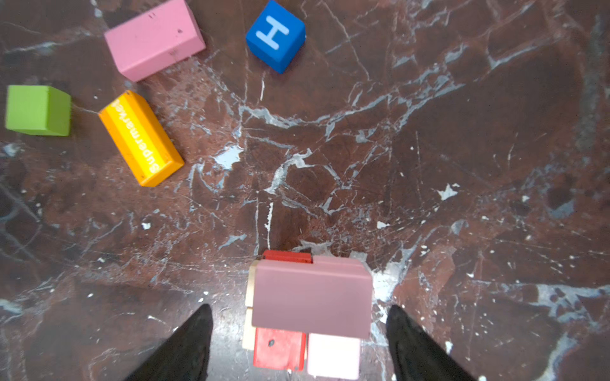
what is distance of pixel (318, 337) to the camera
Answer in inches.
4.8 inches
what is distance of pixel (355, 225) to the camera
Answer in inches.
6.0 inches
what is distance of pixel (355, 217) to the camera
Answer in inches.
6.0 inches
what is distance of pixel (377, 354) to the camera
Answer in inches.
5.9 inches
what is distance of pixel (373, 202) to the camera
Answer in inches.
6.0 inches
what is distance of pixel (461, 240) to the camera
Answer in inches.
5.9 inches
